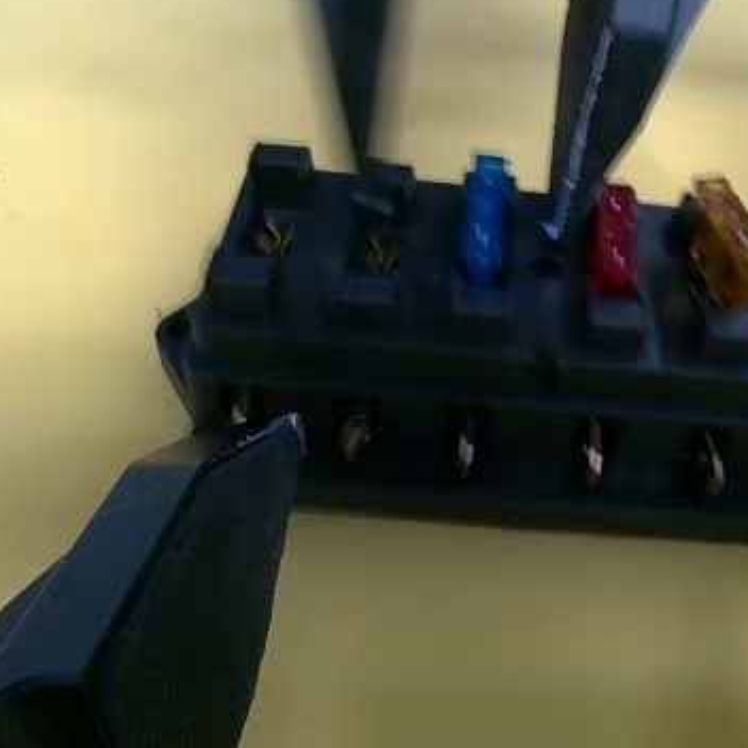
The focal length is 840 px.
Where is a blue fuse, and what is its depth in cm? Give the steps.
Pixel: (489, 183)
Edges: (477, 285), (493, 157)
Apparent span = sqrt((493 - 477)**2 + (285 - 157)**2) = 129 px
True span ~ 1.7 cm
Depth = focal length * true span / apparent span = 840 * 1.7 / 129 = 11.1 cm
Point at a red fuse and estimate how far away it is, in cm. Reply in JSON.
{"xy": [613, 268], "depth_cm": 10.8}
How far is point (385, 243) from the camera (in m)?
0.116
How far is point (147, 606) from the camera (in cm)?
6.3
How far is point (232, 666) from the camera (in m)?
0.078
